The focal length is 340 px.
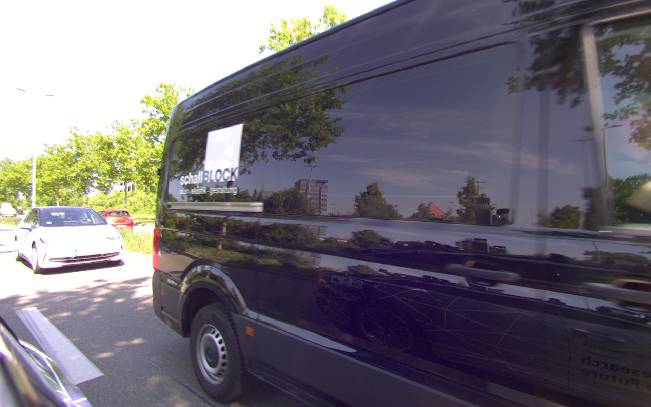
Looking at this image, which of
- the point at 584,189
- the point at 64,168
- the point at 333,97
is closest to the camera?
the point at 333,97

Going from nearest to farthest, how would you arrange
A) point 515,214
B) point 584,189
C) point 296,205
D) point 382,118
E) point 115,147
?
point 515,214 < point 382,118 < point 296,205 < point 584,189 < point 115,147

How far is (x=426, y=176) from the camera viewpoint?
4.98 ft

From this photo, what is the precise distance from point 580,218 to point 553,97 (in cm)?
179

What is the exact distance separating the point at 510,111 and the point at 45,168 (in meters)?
69.3

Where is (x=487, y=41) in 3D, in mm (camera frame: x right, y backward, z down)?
(707, -1435, -664)

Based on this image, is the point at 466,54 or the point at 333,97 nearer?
the point at 466,54

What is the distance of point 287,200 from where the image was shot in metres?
2.06

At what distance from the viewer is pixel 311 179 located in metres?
1.95

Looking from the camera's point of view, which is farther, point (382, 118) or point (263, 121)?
point (263, 121)

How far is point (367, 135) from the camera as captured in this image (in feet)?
5.56

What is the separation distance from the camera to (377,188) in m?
1.68

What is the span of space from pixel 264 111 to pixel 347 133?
0.72 m

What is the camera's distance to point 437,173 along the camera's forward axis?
1.51 m

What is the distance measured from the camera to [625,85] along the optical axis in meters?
2.31

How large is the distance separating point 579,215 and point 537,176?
71.1 inches

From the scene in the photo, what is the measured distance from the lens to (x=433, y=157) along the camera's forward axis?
1487 millimetres

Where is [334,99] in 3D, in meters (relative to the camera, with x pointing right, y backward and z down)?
(0.08, -1.90, -0.56)

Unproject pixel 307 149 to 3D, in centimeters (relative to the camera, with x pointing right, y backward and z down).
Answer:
(-7, -201, -30)

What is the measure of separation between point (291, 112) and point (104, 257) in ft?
26.6

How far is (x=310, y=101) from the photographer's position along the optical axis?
2.06 metres

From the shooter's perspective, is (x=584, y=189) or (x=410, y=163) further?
(x=584, y=189)

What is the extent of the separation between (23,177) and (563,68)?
8599cm
